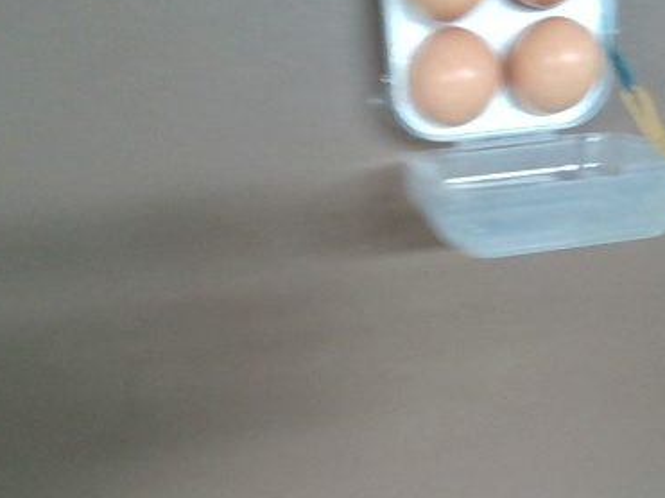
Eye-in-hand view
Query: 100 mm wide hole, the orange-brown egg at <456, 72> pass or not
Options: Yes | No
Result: Yes
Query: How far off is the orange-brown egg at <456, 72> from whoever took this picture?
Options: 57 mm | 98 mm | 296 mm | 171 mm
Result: 296 mm
